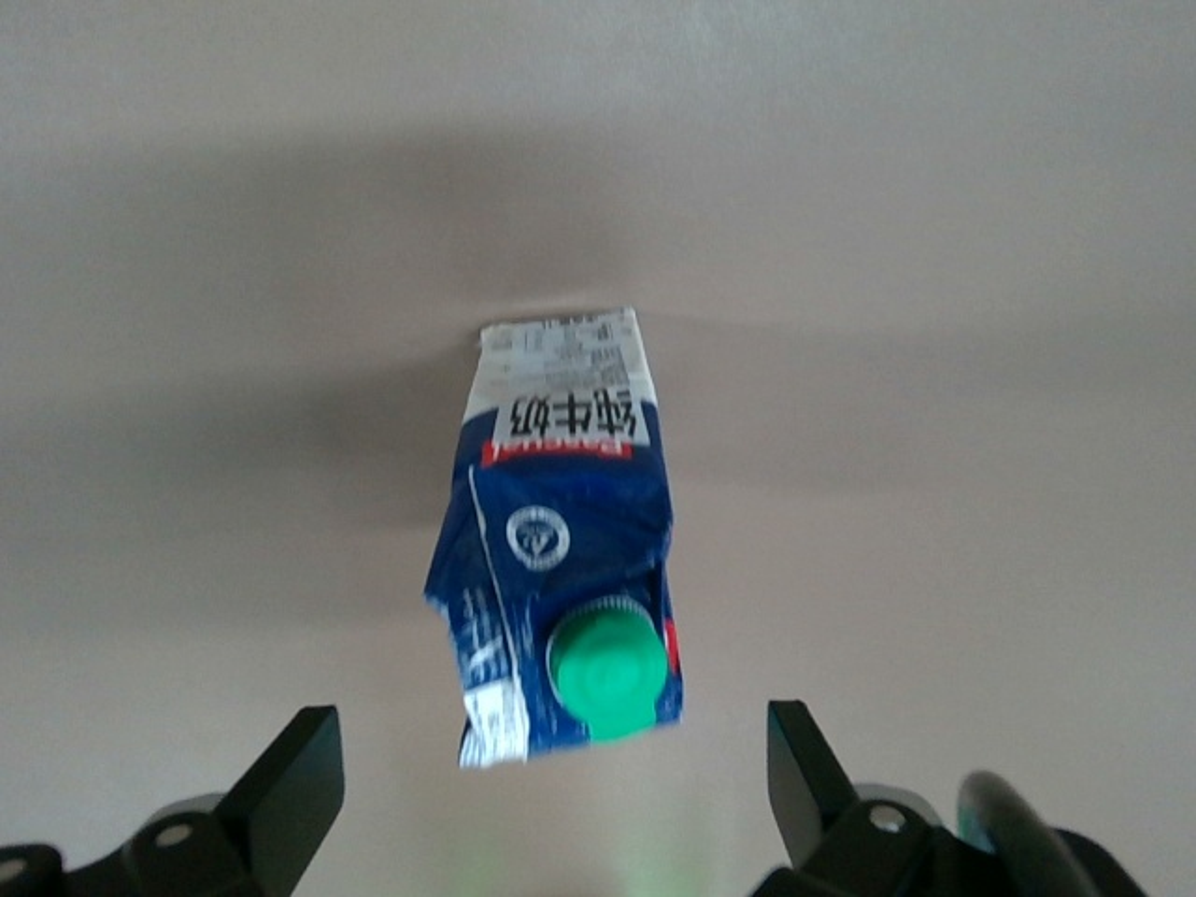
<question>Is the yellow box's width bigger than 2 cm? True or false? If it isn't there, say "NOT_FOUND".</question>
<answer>NOT_FOUND</answer>
<question>Find a green cap. Give the pixel, then the depth in cm. If it isn't there, say "NOT_FOUND".</question>
<answer>column 606, row 671, 18.5 cm</answer>
